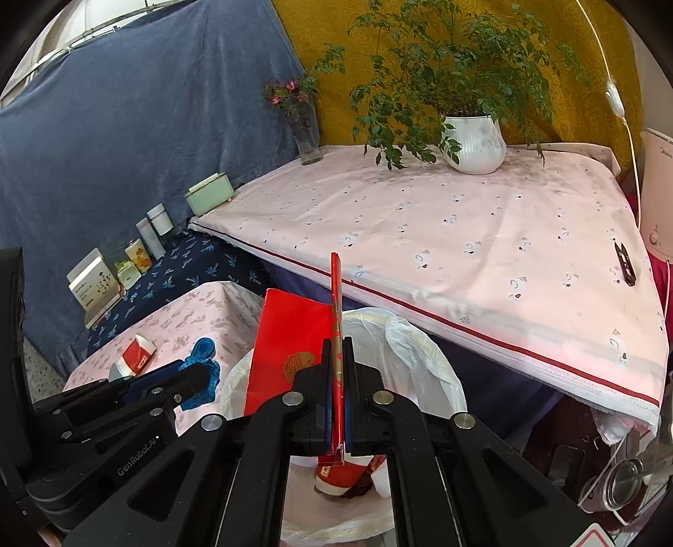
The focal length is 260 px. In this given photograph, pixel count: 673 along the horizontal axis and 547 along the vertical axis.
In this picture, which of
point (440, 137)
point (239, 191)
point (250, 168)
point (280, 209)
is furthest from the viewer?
point (250, 168)

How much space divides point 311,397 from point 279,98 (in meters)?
1.114

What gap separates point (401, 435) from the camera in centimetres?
6.1

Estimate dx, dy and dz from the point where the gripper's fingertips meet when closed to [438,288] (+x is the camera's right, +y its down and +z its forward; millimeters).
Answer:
(109, -31, 142)

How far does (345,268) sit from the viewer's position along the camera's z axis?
1.149ft

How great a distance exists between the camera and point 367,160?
0.811 metres

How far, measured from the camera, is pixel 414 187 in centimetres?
51.7

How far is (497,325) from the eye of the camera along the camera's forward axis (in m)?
0.212

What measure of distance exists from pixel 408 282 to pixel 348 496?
340 mm

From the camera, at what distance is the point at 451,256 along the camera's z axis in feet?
1.007

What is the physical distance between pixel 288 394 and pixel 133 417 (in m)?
0.077

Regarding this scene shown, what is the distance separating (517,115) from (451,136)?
0.168m

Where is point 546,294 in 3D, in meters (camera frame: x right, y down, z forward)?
(0.221, 0.012, 0.211)

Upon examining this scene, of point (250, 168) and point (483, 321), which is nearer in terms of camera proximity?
point (483, 321)

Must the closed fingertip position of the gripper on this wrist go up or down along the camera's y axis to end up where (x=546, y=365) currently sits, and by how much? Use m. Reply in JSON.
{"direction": "down", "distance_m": 0.037}

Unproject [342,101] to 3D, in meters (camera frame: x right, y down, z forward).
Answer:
(0.018, -0.754, 0.891)

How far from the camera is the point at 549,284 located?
219 mm

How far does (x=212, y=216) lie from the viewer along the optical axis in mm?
837

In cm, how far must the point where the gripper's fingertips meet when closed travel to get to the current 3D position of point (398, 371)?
20.1

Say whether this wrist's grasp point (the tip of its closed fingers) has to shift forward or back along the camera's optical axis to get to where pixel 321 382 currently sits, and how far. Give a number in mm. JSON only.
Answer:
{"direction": "back", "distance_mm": 41}

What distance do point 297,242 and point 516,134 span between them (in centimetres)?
70.3

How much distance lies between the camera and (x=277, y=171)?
1093mm

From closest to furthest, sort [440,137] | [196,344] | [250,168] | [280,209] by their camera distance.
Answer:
1. [196,344]
2. [440,137]
3. [280,209]
4. [250,168]

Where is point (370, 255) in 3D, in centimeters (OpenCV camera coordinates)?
(4.5, -3.9, 35.7)

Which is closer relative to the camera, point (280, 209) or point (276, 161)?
point (280, 209)

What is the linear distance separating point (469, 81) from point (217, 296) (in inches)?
24.90
